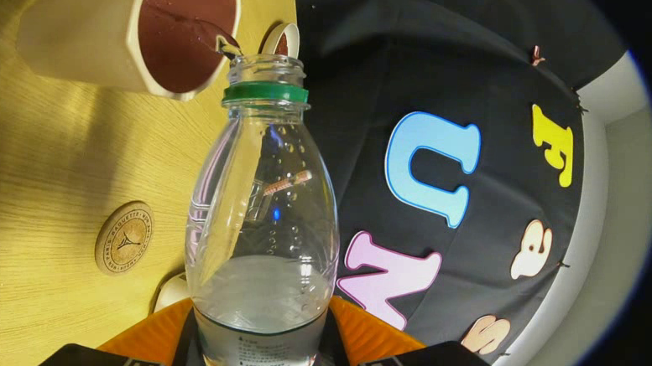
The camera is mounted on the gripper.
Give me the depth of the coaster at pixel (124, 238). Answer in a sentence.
I'd estimate 0.220 metres.
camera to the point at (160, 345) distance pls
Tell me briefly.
About 0.076 metres from the camera.
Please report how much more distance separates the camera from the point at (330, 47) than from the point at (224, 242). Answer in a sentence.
Depth difference is 0.667 metres.
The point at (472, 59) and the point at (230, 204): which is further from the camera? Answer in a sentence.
The point at (472, 59) is the more distant one.
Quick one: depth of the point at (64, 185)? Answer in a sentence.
Its depth is about 0.139 metres.
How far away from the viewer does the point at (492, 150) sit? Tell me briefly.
Estimated at 0.758 metres.
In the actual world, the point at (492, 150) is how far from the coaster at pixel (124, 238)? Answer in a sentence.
The distance is about 0.933 metres.
